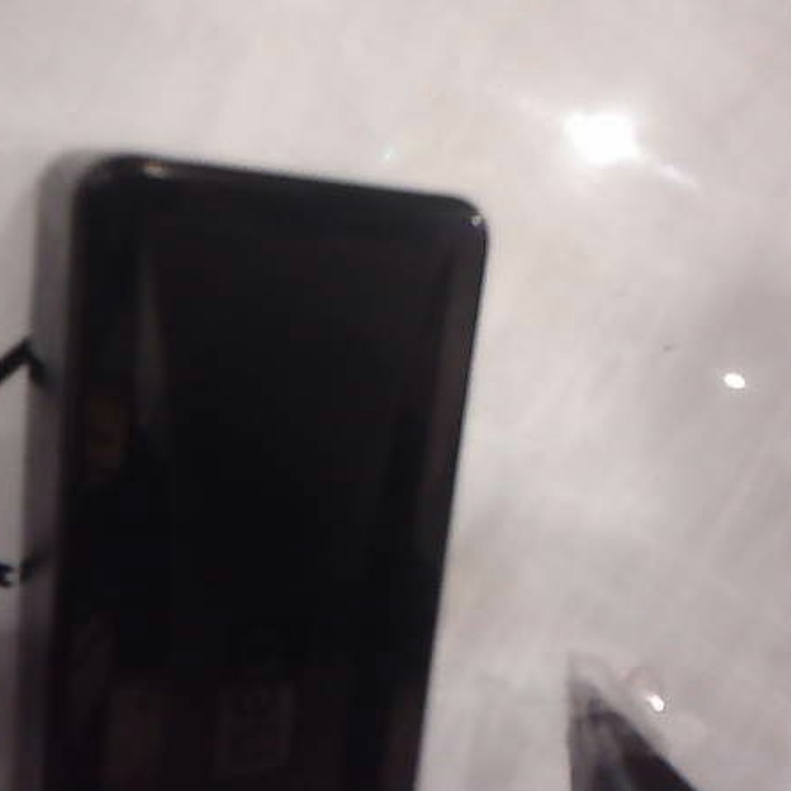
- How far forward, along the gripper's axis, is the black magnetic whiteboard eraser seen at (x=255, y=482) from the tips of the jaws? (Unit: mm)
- 21 millimeters
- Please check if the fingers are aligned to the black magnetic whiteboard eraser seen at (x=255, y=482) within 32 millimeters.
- yes
